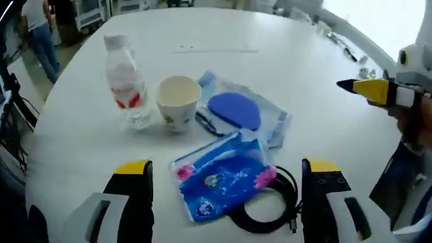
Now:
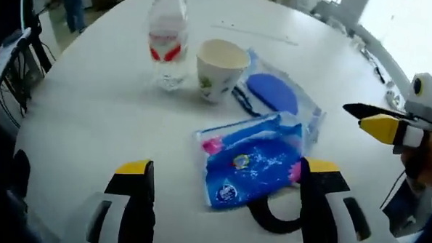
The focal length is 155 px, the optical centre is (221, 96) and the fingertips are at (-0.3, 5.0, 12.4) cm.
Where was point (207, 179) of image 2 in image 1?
[186, 200]
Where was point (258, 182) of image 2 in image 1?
[228, 196]
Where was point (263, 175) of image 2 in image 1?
[231, 189]
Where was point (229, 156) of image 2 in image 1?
[199, 179]
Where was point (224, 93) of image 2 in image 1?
[187, 123]
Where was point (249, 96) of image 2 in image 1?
[212, 119]
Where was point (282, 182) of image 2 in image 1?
[251, 192]
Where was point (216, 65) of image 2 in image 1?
[172, 106]
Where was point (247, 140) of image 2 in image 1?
[212, 163]
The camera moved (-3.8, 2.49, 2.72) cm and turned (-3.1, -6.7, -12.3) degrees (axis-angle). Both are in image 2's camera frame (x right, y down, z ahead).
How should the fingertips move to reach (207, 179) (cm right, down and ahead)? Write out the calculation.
Match in image 1: (186, 200)
Lens distortion: too large to triangulate
Estimated depth ≈ 15.2 cm
Right of the camera ≈ -1.6 cm
Down from the camera ≈ 9.0 cm
From the fingertips = (right, down, depth) − fingertips = (-1.6, 9.0, 15.2) − (-0.3, 5.0, 12.4) = (-1.3, 4.0, 2.8) cm
Between the fingers? no
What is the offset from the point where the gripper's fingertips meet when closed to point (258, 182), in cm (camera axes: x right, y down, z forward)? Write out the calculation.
Match in image 1: (228, 196)
Lens distortion: too large to triangulate
Estimated depth ≈ 15.3 cm
Right of the camera ≈ 4.1 cm
Down from the camera ≈ 9.7 cm
From the fingertips = (right, down, depth) − fingertips = (4.1, 9.7, 15.3) − (-0.3, 5.0, 12.4) = (4.4, 4.7, 2.9) cm
Between the fingers? no
